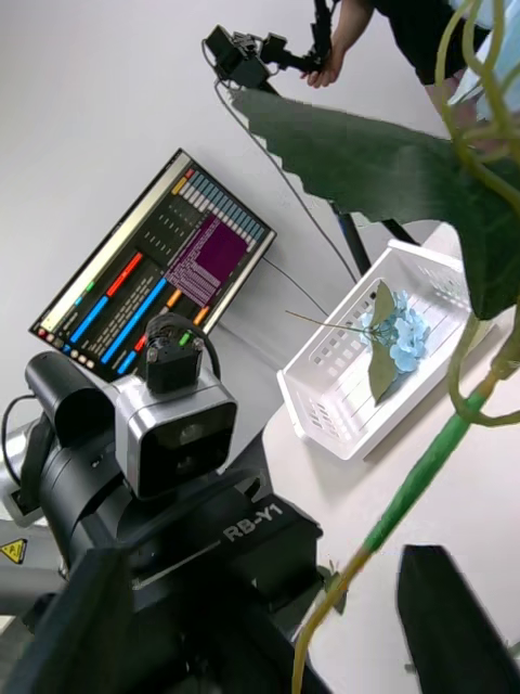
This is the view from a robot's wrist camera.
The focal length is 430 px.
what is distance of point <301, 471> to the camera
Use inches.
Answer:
33.6in
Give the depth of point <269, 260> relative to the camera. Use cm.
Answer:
239.7cm
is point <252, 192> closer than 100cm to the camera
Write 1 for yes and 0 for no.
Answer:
0
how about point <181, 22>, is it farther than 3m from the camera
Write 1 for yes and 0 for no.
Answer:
0
